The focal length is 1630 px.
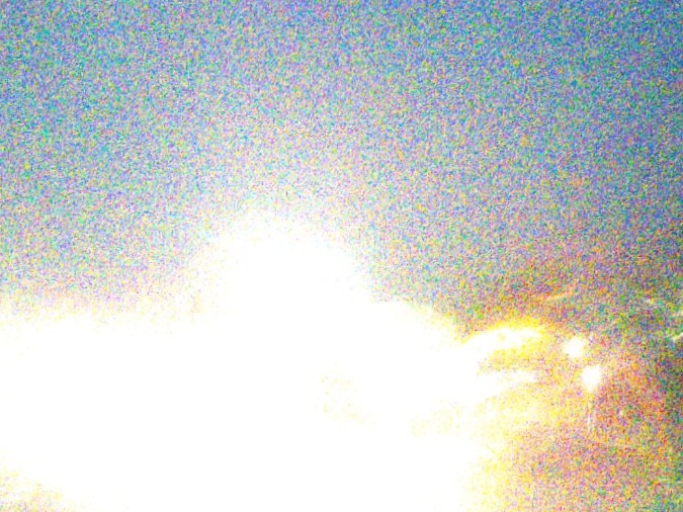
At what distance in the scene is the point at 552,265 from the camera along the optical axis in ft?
229

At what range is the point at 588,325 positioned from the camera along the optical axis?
2728 inches

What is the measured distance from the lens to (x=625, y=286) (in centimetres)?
6906

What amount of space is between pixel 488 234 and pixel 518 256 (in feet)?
5.84

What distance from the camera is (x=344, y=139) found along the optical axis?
78.9m

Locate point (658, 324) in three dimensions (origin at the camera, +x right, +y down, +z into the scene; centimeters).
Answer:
(1325, 275, 6875)

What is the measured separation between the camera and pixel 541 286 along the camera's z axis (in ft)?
228

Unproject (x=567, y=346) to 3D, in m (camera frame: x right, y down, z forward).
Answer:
(9.55, 3.66, 69.30)

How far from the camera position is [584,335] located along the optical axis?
69.3 meters

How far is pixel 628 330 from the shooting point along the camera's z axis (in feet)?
227

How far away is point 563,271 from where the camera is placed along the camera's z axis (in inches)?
2743

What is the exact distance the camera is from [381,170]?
3107 inches

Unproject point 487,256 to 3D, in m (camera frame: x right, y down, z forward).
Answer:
(7.01, 0.05, 78.81)
